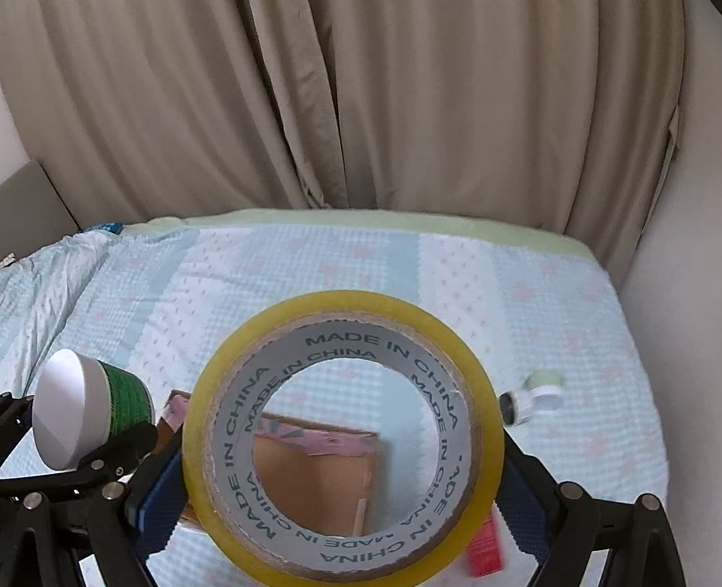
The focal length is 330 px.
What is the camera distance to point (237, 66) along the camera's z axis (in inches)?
22.72

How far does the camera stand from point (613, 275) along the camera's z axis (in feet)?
2.565

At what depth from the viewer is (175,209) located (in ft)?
2.989

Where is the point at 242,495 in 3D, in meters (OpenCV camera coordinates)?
(-0.037, 0.063, 0.083)

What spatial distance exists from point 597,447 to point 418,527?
0.522m

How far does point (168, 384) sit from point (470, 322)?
578mm

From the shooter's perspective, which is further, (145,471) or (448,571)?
(448,571)

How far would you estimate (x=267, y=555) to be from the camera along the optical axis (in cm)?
6.9

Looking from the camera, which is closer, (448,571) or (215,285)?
(448,571)

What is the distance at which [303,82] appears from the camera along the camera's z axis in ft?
2.186

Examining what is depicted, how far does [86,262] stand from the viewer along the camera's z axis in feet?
2.443

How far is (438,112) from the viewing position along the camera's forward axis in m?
0.664

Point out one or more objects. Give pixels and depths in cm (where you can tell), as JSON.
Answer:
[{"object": "wall", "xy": [690, 313]}, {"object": "yellow tape roll", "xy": [478, 414], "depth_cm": 9.1}, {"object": "brown cardboard box", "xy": [318, 478], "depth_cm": 40.5}, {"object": "pale green-lidded jar", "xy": [544, 387], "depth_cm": 43.1}]

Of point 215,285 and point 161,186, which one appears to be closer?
point 215,285

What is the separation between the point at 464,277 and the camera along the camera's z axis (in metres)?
0.666

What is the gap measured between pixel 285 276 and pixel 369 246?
0.198 meters

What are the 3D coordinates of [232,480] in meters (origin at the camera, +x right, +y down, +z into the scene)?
(-0.040, 0.057, 0.084)

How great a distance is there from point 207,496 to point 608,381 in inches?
26.06
